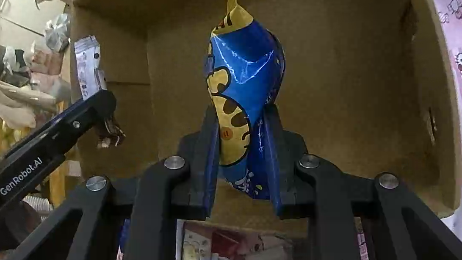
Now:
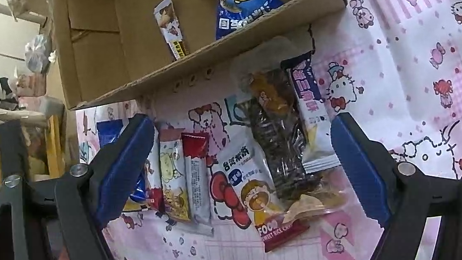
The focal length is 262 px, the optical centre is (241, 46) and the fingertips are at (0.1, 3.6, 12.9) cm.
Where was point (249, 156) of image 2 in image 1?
out of view
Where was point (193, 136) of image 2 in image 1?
[226, 236]
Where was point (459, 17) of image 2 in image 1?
out of view
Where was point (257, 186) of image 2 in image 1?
out of view
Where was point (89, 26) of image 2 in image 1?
[112, 75]
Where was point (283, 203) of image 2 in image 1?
out of view
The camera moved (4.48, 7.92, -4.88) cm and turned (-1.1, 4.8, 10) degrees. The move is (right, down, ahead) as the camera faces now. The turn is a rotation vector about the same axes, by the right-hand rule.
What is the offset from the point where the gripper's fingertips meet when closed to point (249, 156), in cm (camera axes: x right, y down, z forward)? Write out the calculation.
Same point in image 1: out of view, so can't triangulate
Depth ≈ 20.0 cm
Right of the camera ≈ 0.6 cm
Down from the camera ≈ 9.0 cm
From the fingertips = (right, down, depth) - fingertips = (0.6, 9.0, 20.0) - (0.1, 3.6, 12.9) = (0.5, 5.4, 7.1) cm
If I closed now, would that point be between the fingertips? no
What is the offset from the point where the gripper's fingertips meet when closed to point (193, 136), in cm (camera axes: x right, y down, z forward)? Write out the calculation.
Same point in image 1: (226, 236)
Lens distortion: too large to triangulate
Depth ≈ 23.7 cm
Right of the camera ≈ -4.6 cm
Down from the camera ≈ 8.5 cm
From the fingertips = (right, down, depth) - fingertips = (-4.6, 8.5, 23.7) - (0.1, 3.6, 12.9) = (-4.7, 4.9, 10.8) cm
If I closed now, would that point be between the fingertips? no
